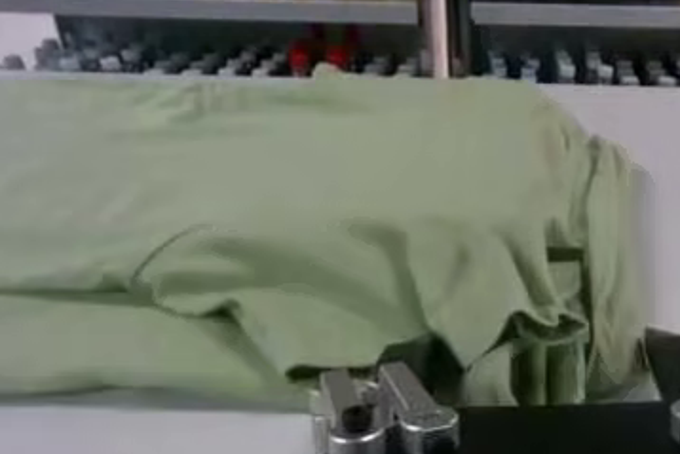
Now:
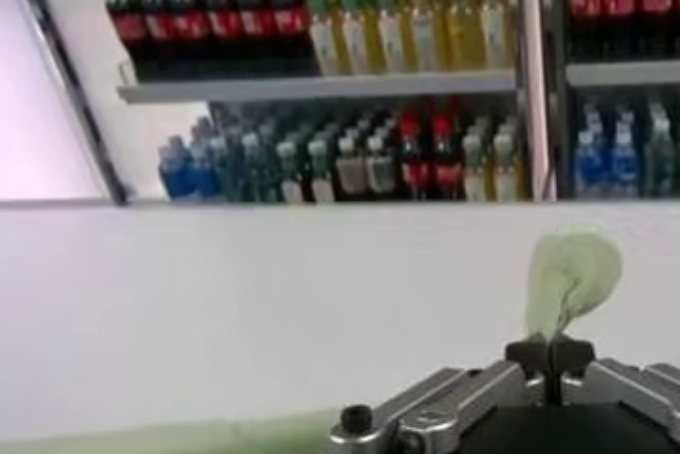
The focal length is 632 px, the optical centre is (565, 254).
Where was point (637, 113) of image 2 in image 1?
[542, 60]
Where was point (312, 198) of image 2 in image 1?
hidden
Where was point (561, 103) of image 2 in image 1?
[464, 42]
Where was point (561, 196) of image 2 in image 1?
hidden
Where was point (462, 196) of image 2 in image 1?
hidden
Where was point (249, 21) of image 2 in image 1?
out of view
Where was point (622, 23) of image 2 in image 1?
out of view
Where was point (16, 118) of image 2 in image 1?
out of view
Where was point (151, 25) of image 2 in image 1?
out of view
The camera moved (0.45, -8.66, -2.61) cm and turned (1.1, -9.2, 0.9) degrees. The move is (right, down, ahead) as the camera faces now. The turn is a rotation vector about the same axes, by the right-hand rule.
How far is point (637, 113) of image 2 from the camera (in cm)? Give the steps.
In image 1: (542, 60)
Lens distortion: small
Without the rotation = (542, 60) rotated by (-1.1, 9.2, -0.9) degrees = (641, 72)
Parallax in y = 72 − 113 = -41 px
Pixels from centre = 72 − 254 = -182 px
Depth = (focal length × move down − pixels from centre × move ahead) / parallax = (632 × (-8.66) − (-182) × (-2.61)) / (-41) = (-5473.12 − 475.02) / (-41) = -5948.14 / (-41) = 145.1 cm
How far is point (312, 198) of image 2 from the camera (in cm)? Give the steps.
In image 1: hidden, so can't triangulate
Depth by eye ≈ 148.2 cm
